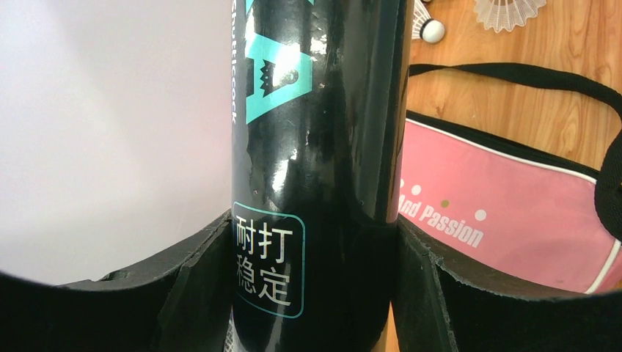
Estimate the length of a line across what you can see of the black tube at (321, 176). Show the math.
Real size ≈ 5.4 cm
Edge pixels: (233, 176), (398, 176)
Size in pixels = 398 - 233 = 165 px
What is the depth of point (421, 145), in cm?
36.1
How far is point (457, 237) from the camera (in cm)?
29.0
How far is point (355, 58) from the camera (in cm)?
8.6
